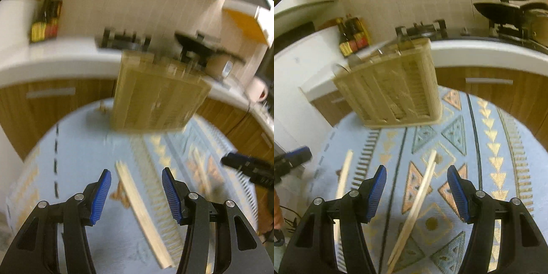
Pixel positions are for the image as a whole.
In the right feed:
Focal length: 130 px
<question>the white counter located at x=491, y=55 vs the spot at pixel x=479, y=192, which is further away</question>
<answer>the white counter located at x=491, y=55</answer>
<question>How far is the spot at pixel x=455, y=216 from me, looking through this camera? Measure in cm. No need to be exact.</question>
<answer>around 14 cm</answer>
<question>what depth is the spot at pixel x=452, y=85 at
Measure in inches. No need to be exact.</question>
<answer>around 13 in</answer>
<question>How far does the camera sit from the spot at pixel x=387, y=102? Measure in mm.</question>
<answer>around 221 mm</answer>
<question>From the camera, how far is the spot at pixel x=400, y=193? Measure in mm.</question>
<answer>around 186 mm</answer>
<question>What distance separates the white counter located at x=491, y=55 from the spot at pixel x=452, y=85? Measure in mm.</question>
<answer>around 140 mm</answer>
